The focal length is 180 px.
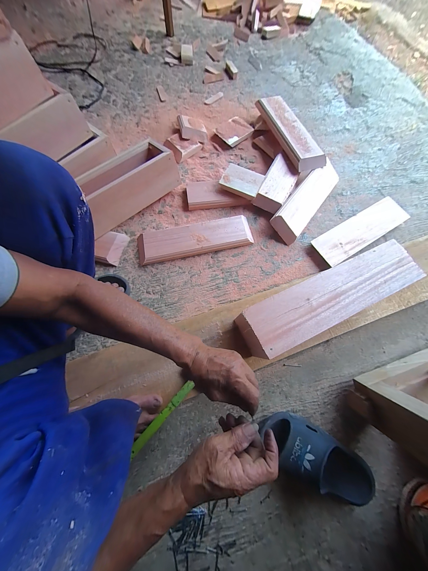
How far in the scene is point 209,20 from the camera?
44.44 inches

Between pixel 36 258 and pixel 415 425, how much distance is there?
70.7 cm

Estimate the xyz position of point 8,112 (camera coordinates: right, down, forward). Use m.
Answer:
(-0.503, -0.423, 0.442)

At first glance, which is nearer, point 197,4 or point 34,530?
point 34,530

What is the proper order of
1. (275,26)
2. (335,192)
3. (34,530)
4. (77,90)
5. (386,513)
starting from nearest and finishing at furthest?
(34,530)
(386,513)
(335,192)
(77,90)
(275,26)

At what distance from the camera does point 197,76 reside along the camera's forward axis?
0.89 meters

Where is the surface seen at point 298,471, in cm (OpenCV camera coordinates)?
(18.6, 40.8, 39.5)

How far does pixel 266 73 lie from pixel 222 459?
1.55 metres

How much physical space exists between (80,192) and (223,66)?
4.084ft

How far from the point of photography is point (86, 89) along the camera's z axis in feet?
2.76

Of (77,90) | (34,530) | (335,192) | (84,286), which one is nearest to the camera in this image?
(34,530)

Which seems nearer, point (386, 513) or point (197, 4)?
point (386, 513)

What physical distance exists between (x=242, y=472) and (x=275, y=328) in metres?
0.23

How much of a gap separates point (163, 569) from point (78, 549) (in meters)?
0.50

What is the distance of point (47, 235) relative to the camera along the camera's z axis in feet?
0.78

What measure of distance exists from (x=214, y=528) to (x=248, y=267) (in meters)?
0.65

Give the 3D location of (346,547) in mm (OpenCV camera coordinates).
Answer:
(298, 588, 405)

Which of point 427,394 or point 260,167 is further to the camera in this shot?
point 260,167

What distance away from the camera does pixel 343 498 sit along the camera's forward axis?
40.8cm

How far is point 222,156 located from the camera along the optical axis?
758mm

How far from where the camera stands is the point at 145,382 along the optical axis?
46.2 cm

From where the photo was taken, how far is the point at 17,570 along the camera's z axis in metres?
0.10

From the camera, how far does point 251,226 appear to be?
0.65 metres
